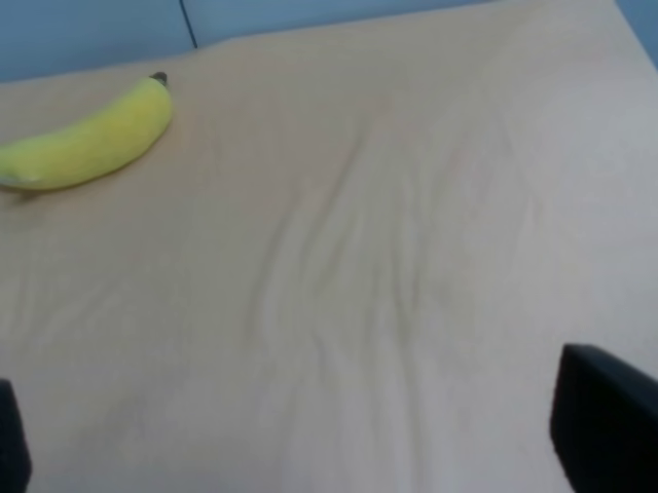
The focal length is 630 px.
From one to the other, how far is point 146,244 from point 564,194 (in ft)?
1.051

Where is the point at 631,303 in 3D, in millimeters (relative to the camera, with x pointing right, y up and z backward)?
(192, -28, -412)

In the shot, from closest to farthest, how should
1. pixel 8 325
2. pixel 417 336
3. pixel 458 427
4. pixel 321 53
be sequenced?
pixel 458 427 → pixel 417 336 → pixel 8 325 → pixel 321 53

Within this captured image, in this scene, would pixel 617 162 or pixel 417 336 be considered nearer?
pixel 417 336

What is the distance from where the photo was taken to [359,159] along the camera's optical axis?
519 mm

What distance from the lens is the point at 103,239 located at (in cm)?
50.2

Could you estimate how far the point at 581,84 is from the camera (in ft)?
1.762

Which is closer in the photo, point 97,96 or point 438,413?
point 438,413

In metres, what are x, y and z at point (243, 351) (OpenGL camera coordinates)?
(-0.062, -0.062, -0.426)

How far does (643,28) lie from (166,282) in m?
0.534

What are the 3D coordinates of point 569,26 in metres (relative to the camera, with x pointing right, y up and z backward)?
(0.215, 0.216, -0.586)

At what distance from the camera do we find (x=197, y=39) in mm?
644

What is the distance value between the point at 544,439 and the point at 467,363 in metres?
0.063

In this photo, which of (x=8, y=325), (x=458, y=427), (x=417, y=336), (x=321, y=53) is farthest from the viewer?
(x=321, y=53)

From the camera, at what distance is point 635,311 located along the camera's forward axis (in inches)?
16.09

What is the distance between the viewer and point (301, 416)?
394 millimetres

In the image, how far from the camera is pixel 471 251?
0.451 meters

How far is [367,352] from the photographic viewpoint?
414mm

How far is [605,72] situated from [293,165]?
0.277 metres

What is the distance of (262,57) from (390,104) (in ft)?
0.490

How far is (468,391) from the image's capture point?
390mm

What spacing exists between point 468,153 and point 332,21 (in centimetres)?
23.1

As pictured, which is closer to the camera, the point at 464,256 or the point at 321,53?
the point at 464,256
